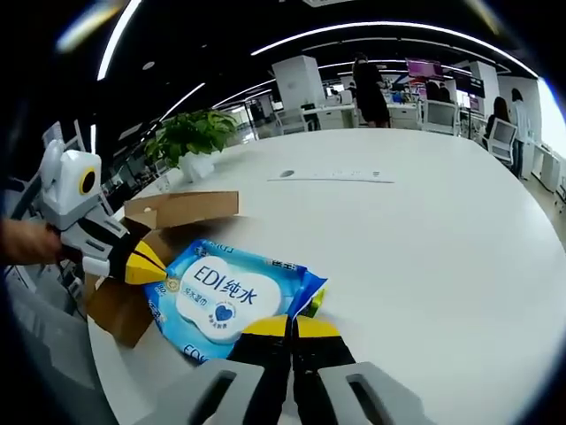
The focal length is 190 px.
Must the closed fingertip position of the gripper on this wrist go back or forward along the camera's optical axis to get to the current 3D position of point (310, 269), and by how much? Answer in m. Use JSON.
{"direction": "forward", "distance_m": 0.077}

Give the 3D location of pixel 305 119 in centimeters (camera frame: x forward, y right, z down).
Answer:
(282.3, 26.3, -185.9)

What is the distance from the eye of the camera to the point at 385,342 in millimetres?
119

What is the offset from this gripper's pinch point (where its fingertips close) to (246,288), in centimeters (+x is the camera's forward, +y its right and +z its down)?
(2.5, -4.9, -0.4)

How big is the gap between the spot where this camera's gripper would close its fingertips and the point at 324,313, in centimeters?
4.3

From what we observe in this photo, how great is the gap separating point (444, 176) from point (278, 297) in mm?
403

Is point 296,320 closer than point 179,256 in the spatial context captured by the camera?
Yes

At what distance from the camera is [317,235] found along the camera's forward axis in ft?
0.81

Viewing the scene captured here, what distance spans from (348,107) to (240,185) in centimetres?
299.7

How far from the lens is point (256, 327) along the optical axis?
90mm

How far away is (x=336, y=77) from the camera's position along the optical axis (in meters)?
4.68

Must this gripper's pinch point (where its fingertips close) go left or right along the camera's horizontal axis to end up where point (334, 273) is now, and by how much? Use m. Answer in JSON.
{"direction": "right", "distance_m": 0.036}

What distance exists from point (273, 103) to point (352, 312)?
20.919 ft

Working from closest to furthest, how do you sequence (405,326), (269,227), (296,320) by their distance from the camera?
1. (296,320)
2. (405,326)
3. (269,227)

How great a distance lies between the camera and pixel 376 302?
15.1 cm

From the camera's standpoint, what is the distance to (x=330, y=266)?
0.658 ft

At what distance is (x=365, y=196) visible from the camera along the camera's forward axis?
296mm

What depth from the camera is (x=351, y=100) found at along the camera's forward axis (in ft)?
13.73

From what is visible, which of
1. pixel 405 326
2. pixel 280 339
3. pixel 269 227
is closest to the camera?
pixel 280 339

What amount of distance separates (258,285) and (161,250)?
15.3 centimetres

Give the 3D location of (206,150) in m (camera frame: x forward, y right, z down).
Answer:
(0.614, -0.317, -0.296)

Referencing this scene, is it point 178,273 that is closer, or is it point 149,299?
point 149,299

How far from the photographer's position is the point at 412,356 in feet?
0.33

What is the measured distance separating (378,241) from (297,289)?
127mm

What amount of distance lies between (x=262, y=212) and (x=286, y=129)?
3158 mm

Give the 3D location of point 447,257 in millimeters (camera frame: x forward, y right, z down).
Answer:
(157, 180, 33)
